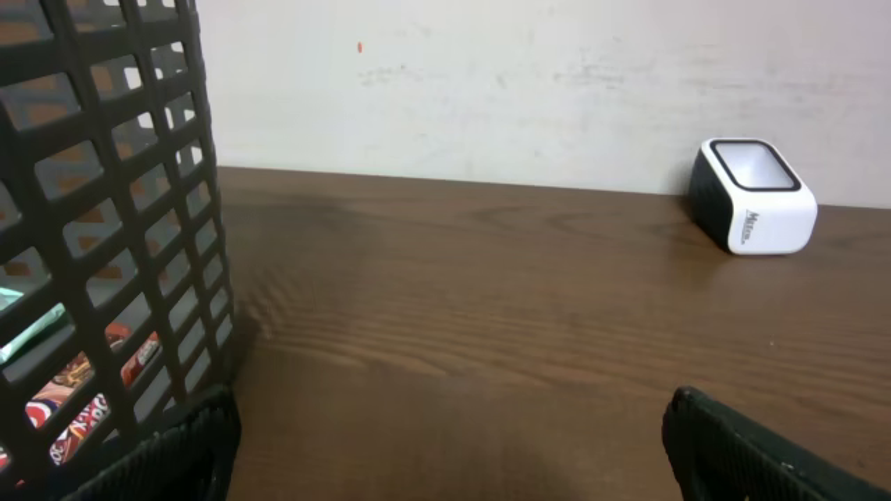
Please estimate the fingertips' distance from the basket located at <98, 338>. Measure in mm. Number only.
144
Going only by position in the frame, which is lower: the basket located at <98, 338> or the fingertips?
the fingertips
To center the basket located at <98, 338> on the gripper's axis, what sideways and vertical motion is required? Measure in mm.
left: 127, down: 29
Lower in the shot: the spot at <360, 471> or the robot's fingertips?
the spot at <360, 471>
